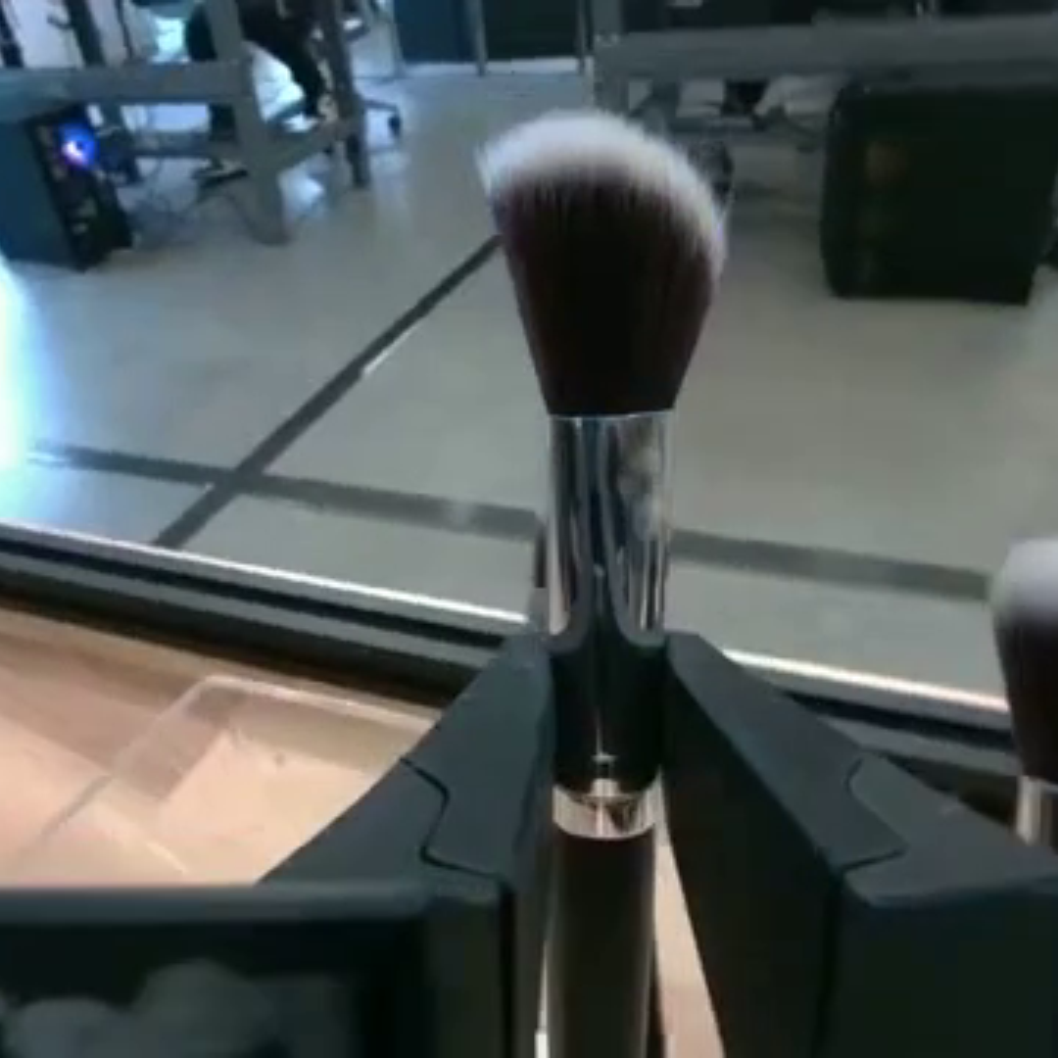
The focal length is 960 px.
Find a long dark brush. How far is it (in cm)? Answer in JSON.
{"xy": [603, 204], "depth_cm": 8.5}
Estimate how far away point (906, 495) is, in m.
1.691
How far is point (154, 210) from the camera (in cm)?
325.7
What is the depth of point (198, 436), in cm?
209.7
